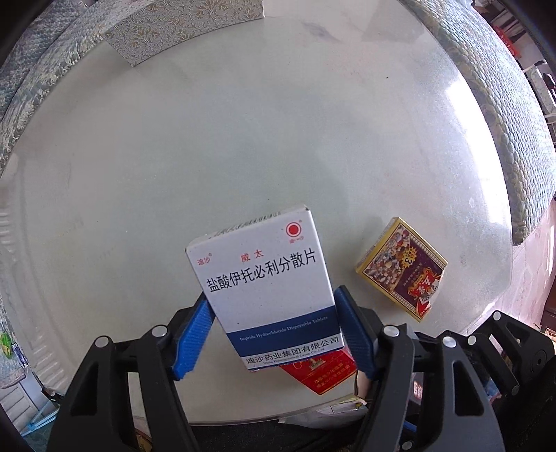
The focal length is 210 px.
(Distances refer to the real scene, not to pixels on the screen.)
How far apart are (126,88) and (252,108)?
0.182m

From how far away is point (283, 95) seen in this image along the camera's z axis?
184mm

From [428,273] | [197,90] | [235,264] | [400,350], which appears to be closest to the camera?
[400,350]

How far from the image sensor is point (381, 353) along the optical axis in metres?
0.065

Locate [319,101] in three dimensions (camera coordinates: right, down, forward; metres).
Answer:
(0.041, -0.124, 0.184)

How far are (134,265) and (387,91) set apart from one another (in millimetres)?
339

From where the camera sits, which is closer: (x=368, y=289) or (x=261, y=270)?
(x=261, y=270)

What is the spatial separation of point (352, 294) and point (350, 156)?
0.133 metres

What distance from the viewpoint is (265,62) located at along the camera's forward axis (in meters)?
0.181

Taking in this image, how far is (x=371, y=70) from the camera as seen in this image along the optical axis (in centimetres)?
18.2

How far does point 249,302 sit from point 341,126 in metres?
0.176

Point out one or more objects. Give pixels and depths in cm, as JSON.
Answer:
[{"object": "white medicine box", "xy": [264, 282], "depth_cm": 9.6}, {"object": "card pack", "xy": [403, 268], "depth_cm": 15.9}]

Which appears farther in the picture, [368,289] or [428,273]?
[368,289]

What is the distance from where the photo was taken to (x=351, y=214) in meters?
0.189

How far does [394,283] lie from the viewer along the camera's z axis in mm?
163

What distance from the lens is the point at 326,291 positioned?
9.8 centimetres

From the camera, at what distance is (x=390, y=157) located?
7.35 inches

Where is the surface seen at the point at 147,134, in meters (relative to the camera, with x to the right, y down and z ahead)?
(-0.139, -0.100, 0.184)
